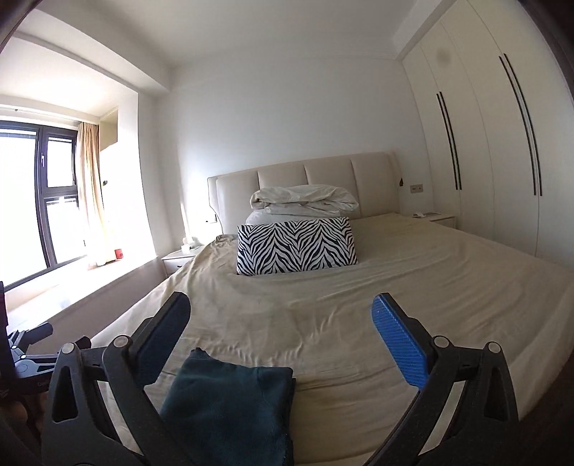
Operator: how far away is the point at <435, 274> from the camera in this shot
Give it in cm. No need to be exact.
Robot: That's 67 cm.
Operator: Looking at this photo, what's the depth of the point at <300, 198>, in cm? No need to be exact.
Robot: Maybe 121 cm.
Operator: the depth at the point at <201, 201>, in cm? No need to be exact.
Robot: Its depth is about 220 cm.
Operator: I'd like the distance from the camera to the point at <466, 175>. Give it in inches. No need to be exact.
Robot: 58 in or so.
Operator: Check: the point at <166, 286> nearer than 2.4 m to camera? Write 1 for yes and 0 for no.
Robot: 1
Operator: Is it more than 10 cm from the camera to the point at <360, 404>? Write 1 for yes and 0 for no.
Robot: 1
